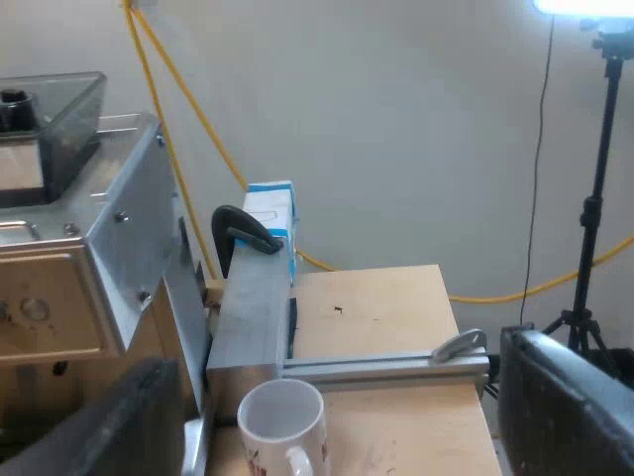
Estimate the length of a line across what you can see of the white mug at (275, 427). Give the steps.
True span ≈ 8.1 cm
Opposite edges: (238, 427), (326, 427)
Span in pixels = 326 − 238 = 88 px
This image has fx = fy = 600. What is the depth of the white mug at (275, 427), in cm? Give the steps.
Depth = focal length × true span / span in pixels = 600 × 8.1 / 88 = 55.2 cm
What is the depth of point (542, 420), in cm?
9.4
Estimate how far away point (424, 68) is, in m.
1.151
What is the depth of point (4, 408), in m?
0.607
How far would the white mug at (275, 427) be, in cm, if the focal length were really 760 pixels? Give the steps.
Depth = focal length × true span / span in pixels = 760 × 8.1 / 88 = 70.0 cm
